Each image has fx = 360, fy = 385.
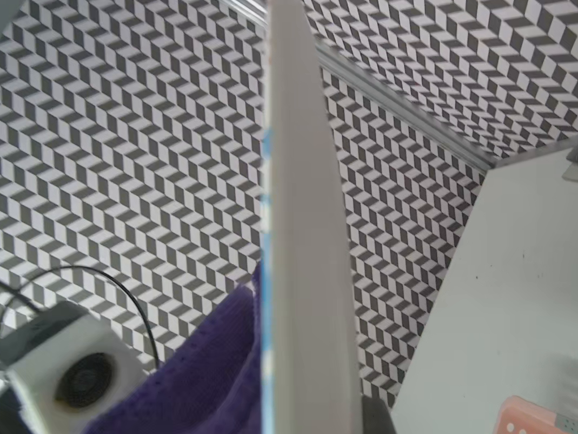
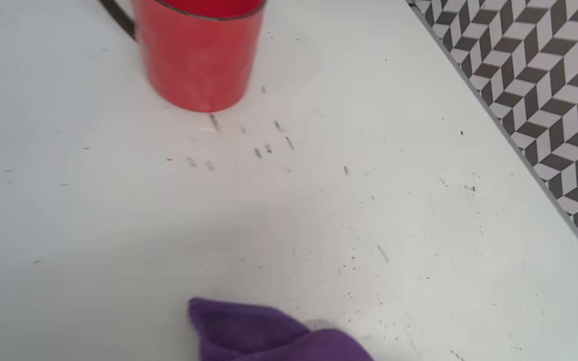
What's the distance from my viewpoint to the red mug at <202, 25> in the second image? ~23.3cm.
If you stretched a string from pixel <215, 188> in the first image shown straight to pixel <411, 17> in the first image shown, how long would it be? ~42.0cm.
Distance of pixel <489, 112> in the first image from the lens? ~61.2cm.
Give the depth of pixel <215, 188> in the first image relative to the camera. ~67.4cm.
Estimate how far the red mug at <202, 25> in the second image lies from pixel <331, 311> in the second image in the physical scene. ~20.1cm.
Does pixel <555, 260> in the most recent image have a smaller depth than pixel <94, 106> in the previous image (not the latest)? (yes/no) Yes.
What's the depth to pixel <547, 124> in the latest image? ~42.1cm.
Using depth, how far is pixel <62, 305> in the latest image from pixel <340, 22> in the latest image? ~39.6cm.
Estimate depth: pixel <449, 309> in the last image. ~28.4cm.
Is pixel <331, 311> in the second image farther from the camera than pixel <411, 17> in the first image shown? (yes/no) No.
